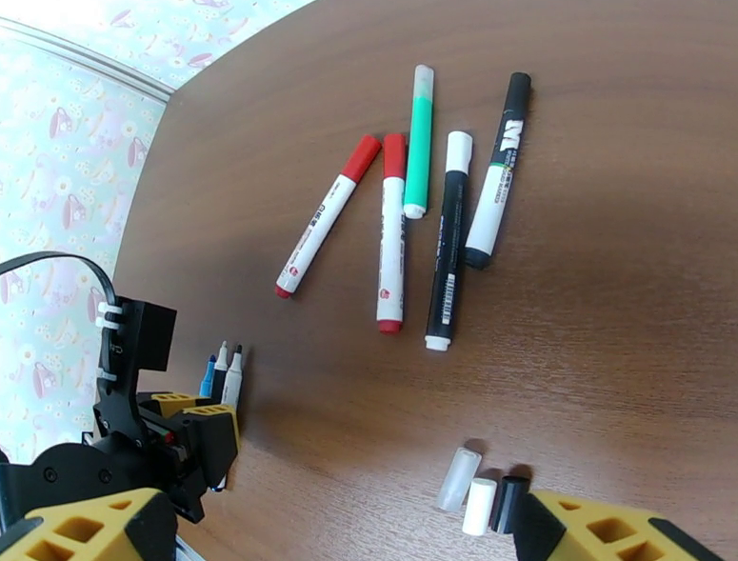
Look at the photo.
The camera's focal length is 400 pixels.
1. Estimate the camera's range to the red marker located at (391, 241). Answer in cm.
26.2 centimeters
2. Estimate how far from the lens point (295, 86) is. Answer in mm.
405 millimeters
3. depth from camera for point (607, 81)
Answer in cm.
21.0 centimeters
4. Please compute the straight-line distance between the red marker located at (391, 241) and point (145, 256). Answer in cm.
43.9 centimeters
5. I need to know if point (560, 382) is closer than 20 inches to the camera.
yep
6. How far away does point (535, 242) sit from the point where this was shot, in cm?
22.2 centimeters
